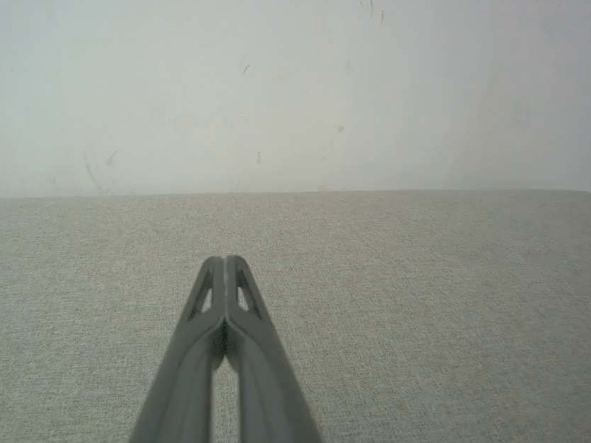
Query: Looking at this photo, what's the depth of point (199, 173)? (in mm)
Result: 543
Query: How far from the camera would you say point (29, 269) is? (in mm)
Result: 244
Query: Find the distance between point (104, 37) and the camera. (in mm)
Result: 416
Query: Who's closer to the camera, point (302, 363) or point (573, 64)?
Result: point (302, 363)
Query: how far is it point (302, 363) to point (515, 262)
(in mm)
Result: 234
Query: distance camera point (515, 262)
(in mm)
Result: 336
